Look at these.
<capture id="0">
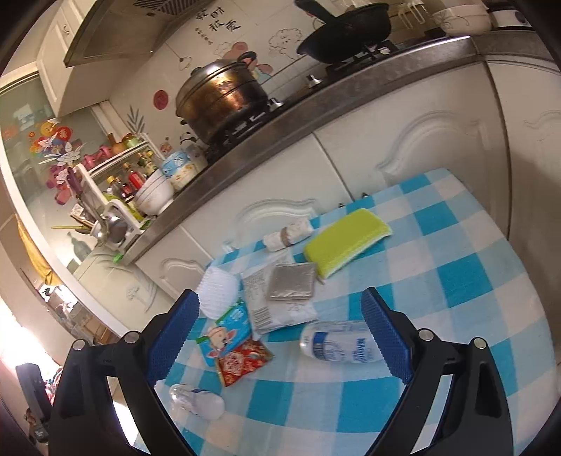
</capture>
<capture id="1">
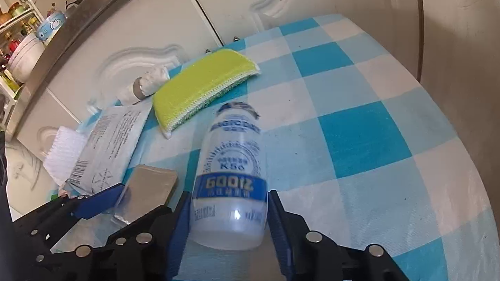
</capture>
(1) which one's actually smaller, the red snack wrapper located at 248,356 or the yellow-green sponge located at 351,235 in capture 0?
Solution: red snack wrapper
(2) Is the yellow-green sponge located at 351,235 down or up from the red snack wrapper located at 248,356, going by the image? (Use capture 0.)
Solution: up
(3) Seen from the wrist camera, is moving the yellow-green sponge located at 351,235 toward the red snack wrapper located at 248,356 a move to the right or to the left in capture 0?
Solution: left
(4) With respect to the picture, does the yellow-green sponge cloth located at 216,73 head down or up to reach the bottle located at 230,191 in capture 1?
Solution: down
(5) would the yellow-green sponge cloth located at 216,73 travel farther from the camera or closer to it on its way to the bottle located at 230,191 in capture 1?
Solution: closer
